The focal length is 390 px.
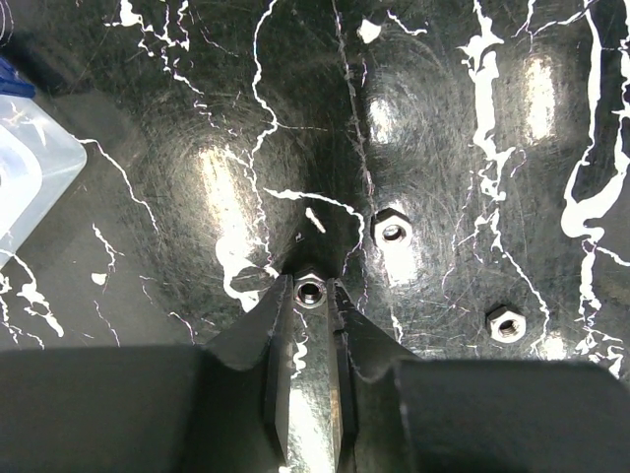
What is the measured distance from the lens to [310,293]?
0.503 ft

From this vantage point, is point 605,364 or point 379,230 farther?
point 379,230

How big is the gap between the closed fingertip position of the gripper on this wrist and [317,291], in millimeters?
4

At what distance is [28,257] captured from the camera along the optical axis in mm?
151

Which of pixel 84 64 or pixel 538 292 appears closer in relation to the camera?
pixel 84 64

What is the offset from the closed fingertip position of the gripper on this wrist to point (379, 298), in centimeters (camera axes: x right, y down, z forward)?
(2.7, 0.4, 0.5)

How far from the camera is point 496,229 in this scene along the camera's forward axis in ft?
0.467

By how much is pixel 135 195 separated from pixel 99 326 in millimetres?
63

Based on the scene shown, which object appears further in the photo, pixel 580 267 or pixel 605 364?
pixel 580 267

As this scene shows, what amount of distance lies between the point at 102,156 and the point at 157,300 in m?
0.059

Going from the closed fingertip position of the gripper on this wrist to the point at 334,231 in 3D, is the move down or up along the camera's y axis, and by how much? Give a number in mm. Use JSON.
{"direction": "up", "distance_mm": 23}

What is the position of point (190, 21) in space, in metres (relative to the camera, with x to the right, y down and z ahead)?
(-0.040, -0.069, 0.121)

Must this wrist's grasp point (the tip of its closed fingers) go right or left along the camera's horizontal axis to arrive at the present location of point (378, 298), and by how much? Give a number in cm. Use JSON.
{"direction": "right", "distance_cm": 2.7}

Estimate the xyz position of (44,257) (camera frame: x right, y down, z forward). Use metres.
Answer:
(-0.108, 0.007, 0.151)

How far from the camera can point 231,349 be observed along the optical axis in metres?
0.078

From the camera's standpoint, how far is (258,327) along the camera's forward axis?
0.093 meters

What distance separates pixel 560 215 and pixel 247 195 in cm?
11.5

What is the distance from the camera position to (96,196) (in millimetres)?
142

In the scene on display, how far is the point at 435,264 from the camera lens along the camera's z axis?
14.8 cm

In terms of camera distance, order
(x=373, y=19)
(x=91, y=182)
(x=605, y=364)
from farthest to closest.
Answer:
1. (x=91, y=182)
2. (x=373, y=19)
3. (x=605, y=364)

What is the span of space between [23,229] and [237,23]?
109mm

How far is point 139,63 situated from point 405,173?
0.097 m

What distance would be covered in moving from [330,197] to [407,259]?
1.51 inches

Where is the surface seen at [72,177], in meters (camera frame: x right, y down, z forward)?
(-0.086, -0.022, 0.133)

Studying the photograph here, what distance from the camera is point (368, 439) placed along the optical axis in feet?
0.207

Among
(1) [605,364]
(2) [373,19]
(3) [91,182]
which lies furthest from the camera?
(3) [91,182]

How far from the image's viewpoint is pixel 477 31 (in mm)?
120
